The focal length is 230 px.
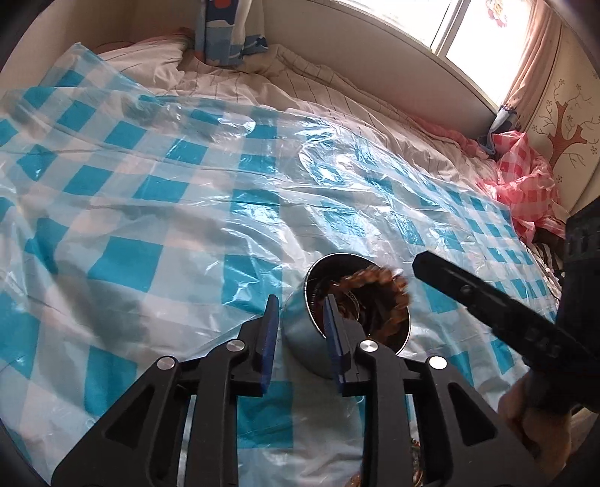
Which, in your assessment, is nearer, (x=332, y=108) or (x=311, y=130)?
(x=311, y=130)

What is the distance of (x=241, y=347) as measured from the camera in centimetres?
7.8

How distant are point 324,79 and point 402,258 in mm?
770

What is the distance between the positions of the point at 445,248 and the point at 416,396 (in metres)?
0.325

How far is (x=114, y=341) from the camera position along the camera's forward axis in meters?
0.114

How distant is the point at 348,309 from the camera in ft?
0.582

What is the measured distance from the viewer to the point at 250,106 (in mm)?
424

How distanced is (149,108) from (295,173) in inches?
11.11

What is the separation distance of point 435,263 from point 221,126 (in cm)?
39.1

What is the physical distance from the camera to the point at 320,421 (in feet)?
0.433

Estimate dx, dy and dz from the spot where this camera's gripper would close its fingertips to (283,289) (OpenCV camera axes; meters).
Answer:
(-0.012, 0.005, 0.069)

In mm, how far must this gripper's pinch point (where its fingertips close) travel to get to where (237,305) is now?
59

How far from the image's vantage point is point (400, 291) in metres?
0.163

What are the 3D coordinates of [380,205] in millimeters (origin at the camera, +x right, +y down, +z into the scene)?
(124, -59, 333)

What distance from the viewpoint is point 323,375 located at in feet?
0.511

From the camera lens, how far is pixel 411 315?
22.0 cm

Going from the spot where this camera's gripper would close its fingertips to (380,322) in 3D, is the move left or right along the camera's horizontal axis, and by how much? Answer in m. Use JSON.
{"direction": "right", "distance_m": 0.066}

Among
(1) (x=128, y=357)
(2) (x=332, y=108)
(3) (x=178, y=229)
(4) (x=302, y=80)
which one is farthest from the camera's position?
(4) (x=302, y=80)

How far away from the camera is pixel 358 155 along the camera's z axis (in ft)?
1.445

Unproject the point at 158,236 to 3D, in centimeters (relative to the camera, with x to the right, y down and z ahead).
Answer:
(-12.6, -0.6, 18.1)

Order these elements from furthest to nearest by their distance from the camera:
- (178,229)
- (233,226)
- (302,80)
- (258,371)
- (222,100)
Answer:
(302,80) → (222,100) → (233,226) → (178,229) → (258,371)

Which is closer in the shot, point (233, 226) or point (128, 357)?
point (128, 357)

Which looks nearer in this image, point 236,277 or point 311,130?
point 236,277

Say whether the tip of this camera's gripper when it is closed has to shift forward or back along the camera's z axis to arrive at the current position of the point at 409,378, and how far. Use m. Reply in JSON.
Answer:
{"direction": "back", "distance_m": 0.066}

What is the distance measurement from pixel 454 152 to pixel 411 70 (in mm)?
430

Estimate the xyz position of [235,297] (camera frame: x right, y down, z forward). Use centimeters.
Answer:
(-4.8, 4.1, 17.1)

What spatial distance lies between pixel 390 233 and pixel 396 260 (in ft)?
0.147
